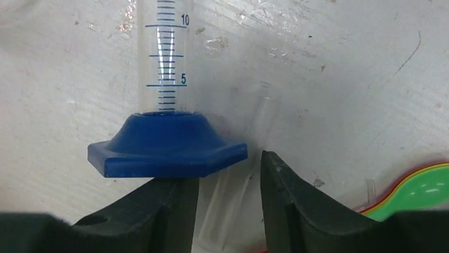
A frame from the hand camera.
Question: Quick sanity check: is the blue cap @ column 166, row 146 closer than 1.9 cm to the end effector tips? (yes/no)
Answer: no

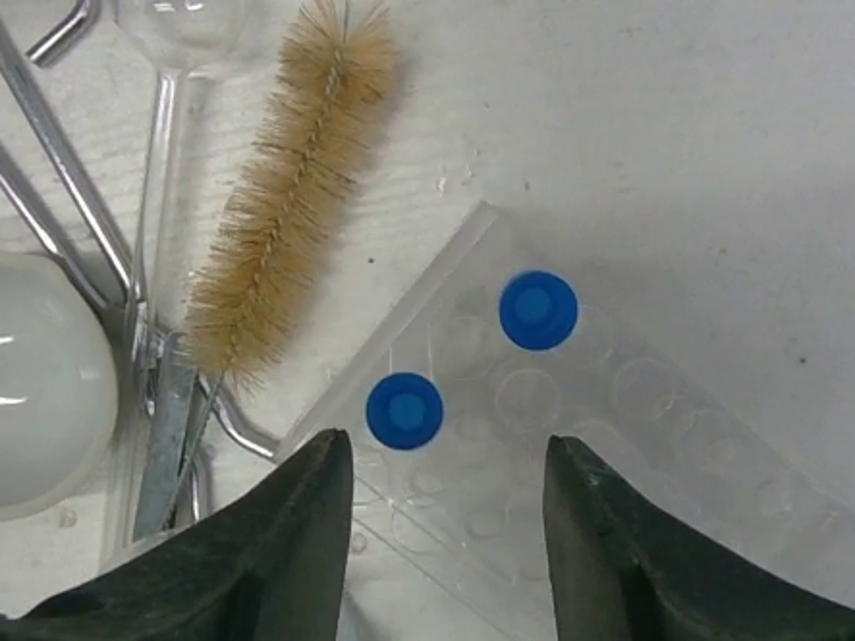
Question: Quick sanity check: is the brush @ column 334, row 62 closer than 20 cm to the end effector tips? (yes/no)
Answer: yes

